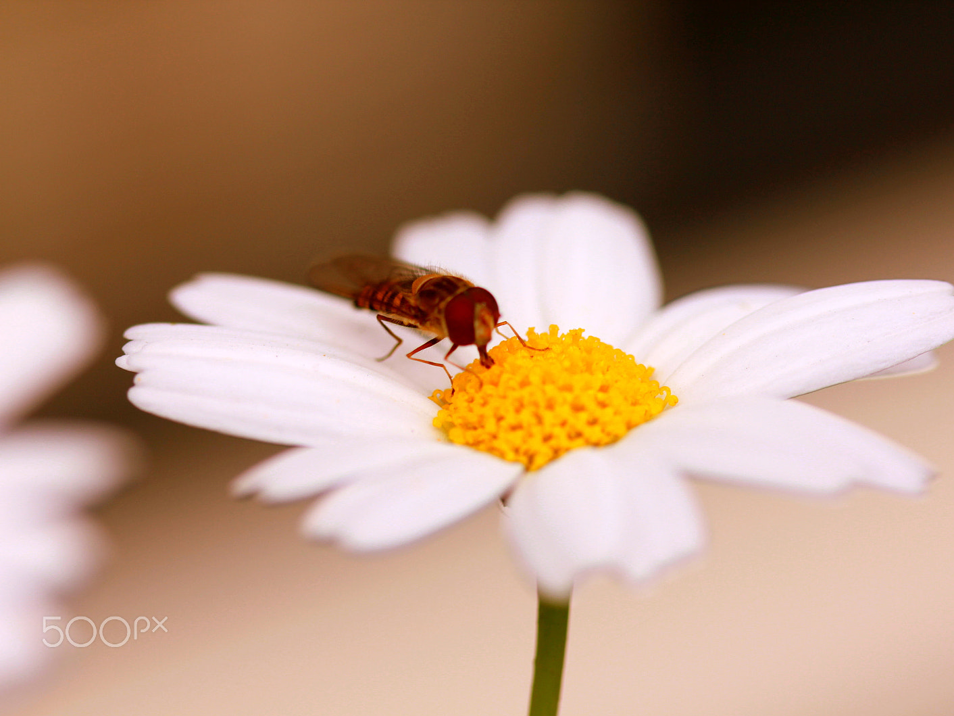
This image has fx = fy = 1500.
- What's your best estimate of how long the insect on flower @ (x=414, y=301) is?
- 1.2 cm
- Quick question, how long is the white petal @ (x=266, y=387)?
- 1.3 cm
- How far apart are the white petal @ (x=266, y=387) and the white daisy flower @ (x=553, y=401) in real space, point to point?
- 1.2 cm
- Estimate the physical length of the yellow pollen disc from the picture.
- 1.0 cm
